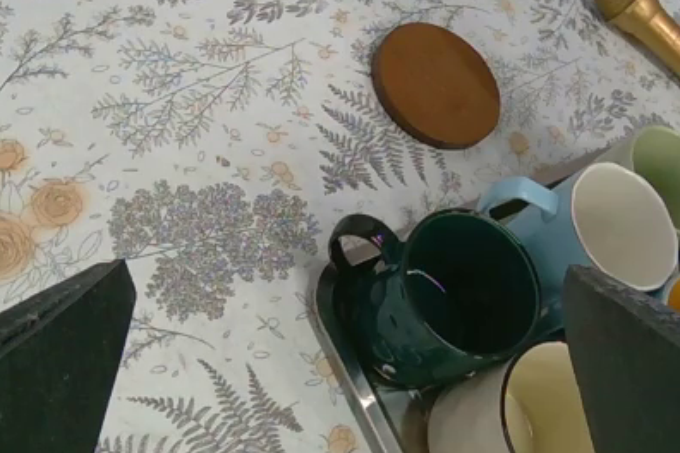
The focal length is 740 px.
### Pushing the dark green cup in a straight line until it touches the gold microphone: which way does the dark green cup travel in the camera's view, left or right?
Right.

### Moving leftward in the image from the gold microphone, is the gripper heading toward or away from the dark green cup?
Toward.

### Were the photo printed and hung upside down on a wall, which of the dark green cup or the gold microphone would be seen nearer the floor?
The gold microphone.

